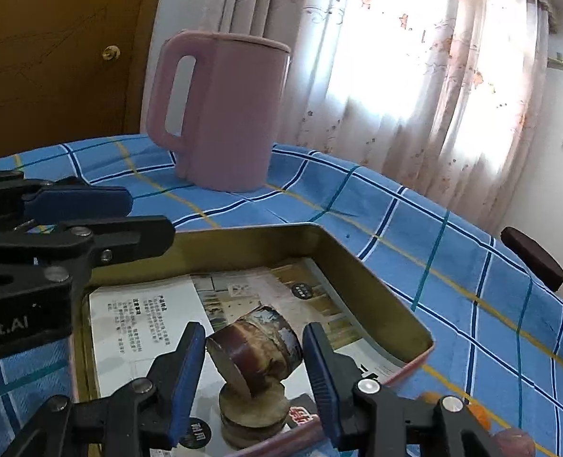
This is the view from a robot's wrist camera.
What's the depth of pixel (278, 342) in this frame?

10.8cm.

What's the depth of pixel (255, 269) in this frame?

25.0cm.

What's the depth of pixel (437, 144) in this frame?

130.6cm.

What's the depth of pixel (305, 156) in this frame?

46.3cm.

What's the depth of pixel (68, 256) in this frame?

6.8cm.

